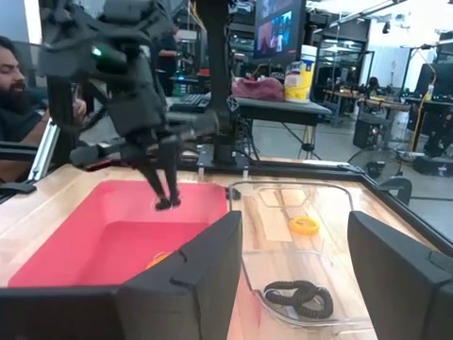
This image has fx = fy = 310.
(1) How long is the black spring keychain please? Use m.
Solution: About 0.079 m
